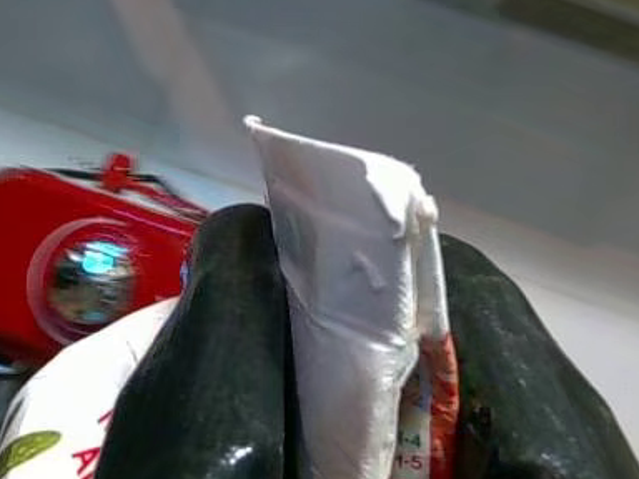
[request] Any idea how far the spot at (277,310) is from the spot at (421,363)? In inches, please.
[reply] It comes to 0.6 inches.
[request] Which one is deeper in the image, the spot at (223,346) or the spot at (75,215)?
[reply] The spot at (75,215) is the more distant one.
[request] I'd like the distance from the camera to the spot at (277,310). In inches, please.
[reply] Looks like 2.6 inches.
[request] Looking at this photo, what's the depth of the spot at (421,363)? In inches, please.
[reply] 2.5 inches, roughly.
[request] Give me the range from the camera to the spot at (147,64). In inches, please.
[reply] Depth: 24.3 inches.
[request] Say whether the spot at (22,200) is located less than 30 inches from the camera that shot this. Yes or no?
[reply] yes
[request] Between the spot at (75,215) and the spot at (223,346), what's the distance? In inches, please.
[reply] I'd say 13.4 inches.
